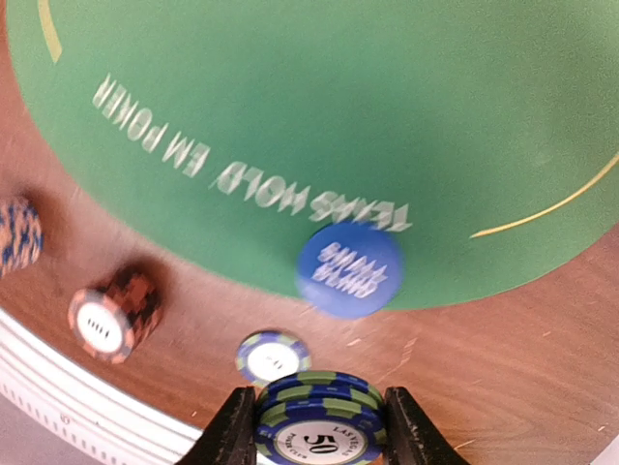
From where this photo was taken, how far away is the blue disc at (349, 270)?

~15 cm

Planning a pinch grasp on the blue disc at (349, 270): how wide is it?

~5 cm

